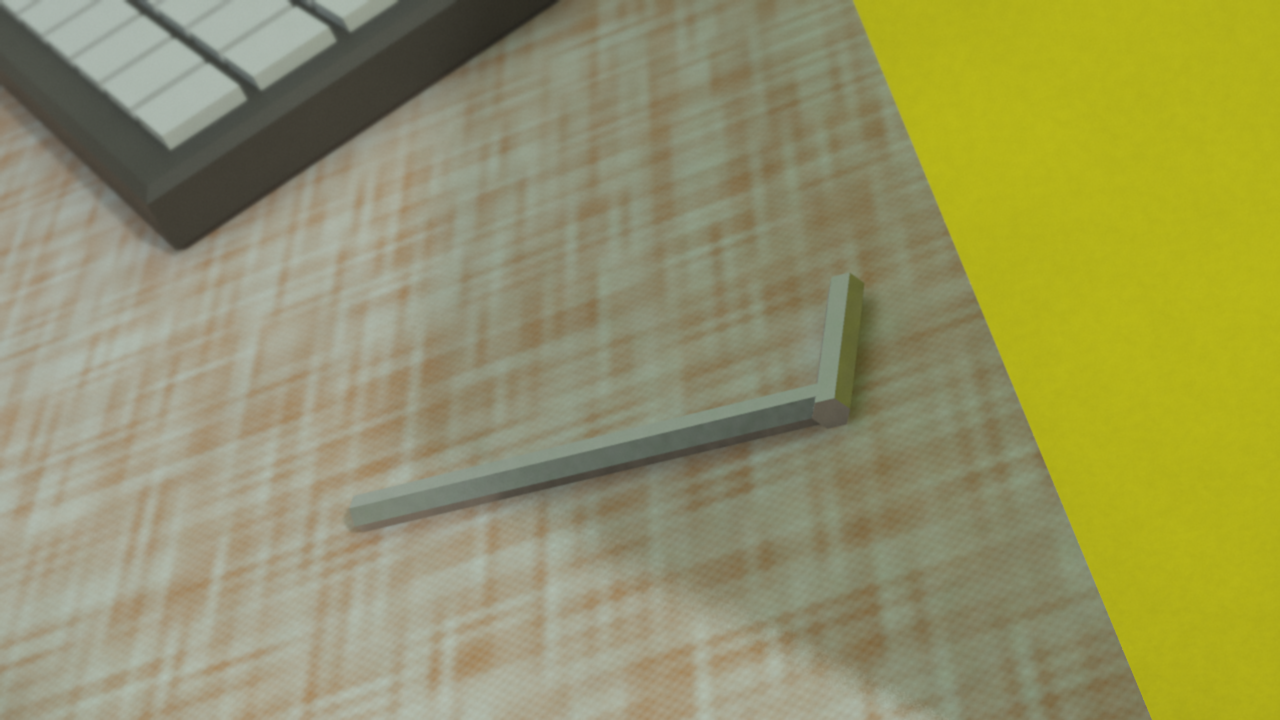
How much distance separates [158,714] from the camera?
0.34 m

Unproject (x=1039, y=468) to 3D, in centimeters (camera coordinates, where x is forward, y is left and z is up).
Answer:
(30.6, -4.8, -1.3)

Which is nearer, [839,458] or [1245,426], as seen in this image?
[1245,426]

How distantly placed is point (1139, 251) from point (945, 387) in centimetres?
11.7

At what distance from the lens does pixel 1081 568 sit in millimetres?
289

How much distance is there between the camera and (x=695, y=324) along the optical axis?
36.0cm

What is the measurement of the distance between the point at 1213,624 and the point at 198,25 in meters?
0.29

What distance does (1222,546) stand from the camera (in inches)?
8.93

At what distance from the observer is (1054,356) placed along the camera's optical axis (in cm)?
21.5

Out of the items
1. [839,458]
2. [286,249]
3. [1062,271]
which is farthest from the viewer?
[286,249]

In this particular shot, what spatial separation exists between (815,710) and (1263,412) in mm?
85

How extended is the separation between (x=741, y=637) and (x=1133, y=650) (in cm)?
7.7

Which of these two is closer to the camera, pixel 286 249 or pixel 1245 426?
pixel 1245 426

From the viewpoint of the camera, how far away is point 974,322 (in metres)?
0.33

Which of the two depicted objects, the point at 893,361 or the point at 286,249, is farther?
the point at 286,249

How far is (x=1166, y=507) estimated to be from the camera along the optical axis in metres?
0.22

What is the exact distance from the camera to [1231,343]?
21.4 centimetres

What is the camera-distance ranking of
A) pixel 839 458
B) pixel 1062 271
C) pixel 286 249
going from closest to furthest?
pixel 1062 271
pixel 839 458
pixel 286 249

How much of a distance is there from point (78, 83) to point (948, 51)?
31.6 cm

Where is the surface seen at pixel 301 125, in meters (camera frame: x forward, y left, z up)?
(0.444, 0.059, 0.041)

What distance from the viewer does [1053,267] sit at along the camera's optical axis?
0.689 ft

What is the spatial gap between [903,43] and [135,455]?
22.3 cm

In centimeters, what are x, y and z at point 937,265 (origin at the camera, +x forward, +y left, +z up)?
(34.8, -4.0, 1.3)
